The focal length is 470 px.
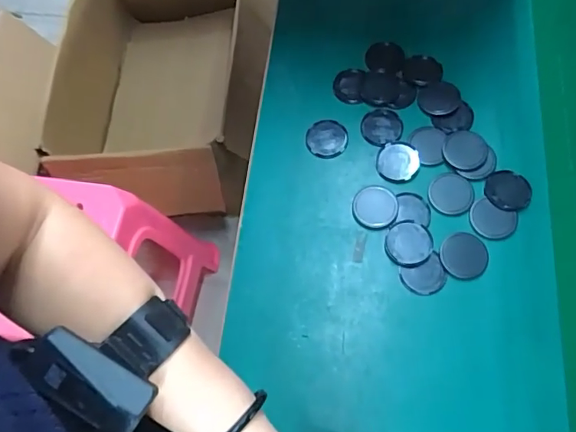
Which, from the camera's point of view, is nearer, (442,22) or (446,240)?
(446,240)

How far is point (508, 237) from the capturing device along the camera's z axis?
0.506 metres

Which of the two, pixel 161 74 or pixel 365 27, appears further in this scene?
pixel 161 74

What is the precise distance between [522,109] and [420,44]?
6.50 inches

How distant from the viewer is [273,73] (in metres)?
0.621

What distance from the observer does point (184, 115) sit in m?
1.213

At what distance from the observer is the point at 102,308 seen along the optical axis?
0.993ft

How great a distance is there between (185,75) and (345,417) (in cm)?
107.4

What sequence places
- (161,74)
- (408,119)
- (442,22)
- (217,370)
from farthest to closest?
1. (161,74)
2. (442,22)
3. (408,119)
4. (217,370)

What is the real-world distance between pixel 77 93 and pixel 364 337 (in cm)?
103.7

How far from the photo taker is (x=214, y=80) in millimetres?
1227

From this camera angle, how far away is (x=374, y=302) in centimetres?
50.1

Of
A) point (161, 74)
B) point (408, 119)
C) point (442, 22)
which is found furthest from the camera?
point (161, 74)

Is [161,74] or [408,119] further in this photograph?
[161,74]

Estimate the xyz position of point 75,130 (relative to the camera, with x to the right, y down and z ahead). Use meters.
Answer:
(-0.528, -0.213, 1.223)

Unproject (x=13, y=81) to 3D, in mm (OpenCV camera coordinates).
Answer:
(-750, -368, 1355)

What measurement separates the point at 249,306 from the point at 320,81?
0.987 feet

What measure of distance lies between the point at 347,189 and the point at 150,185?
25.28 inches

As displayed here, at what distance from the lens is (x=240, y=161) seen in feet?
3.553

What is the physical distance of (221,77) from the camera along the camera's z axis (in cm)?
120.6

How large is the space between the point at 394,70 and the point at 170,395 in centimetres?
47.8

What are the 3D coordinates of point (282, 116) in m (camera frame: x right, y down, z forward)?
(-0.007, -0.124, 0.597)

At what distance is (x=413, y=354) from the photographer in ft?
1.581
